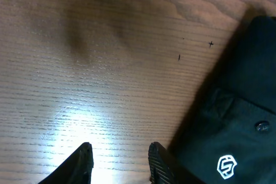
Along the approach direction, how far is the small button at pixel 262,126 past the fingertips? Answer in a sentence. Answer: The forward offset of the small button at pixel 262,126 from the gripper's fingertips along the gripper's pointing direction is 5.1 cm.
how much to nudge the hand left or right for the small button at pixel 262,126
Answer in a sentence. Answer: Lining my fingers up with the small button at pixel 262,126 takes a sideways move of 13.0 cm right.
